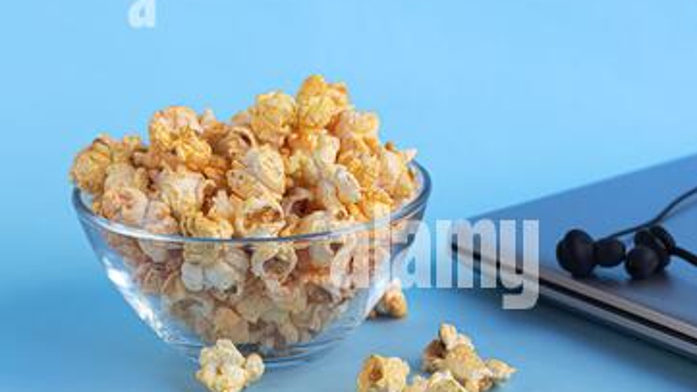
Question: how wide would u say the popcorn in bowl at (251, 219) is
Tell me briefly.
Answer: About 13.4 cm across.

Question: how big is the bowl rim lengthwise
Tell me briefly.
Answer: About 13.9 cm.

